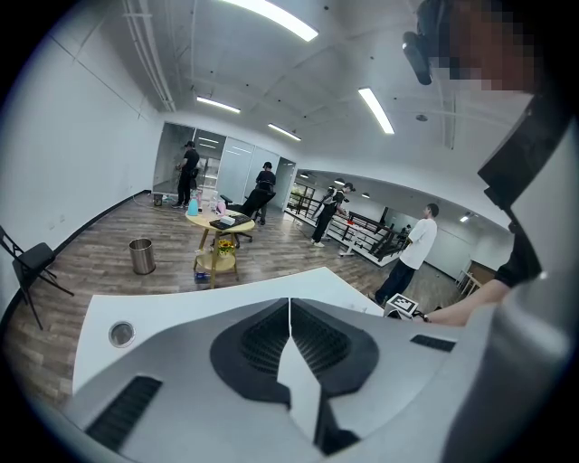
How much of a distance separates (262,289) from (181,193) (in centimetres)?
392.4

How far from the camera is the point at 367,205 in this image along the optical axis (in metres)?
4.954

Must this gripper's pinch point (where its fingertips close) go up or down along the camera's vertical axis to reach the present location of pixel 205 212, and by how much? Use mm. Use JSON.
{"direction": "up", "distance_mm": 196}

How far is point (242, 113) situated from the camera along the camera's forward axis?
3796 millimetres

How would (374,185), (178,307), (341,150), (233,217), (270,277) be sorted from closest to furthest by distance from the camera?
1. (178,307)
2. (233,217)
3. (270,277)
4. (341,150)
5. (374,185)

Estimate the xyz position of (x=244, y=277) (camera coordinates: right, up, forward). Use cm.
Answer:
(-52.0, -55.4, 152.1)

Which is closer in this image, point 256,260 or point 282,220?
point 256,260

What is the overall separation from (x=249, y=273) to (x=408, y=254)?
201.1 cm

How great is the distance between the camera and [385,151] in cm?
287.6

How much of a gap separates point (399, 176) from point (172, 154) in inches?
263.31

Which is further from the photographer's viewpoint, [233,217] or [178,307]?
[233,217]

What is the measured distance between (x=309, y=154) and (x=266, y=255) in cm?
453.9

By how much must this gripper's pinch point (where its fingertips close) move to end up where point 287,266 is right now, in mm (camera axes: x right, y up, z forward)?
(-32, -493, 1917)

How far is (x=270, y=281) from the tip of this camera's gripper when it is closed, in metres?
0.399

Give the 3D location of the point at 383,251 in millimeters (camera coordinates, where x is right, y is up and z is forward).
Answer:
(2485, -567, 3158)

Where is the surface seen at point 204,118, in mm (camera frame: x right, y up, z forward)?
(-2767, 3721, 3306)

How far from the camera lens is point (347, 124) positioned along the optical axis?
3.395 metres

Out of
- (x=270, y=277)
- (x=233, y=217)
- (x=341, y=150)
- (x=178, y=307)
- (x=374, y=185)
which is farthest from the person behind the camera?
(x=374, y=185)

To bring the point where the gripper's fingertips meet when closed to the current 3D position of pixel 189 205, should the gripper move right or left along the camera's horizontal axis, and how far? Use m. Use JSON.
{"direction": "left", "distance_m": 0.777}

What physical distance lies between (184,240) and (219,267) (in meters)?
1.141

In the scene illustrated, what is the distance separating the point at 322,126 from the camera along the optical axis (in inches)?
161.69

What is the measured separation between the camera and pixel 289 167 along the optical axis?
210.46 inches

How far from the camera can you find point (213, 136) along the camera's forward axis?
3.760 metres

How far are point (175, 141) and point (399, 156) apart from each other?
21.533 feet

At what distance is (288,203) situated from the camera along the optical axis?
5.654 meters

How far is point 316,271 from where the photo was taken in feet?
2.074
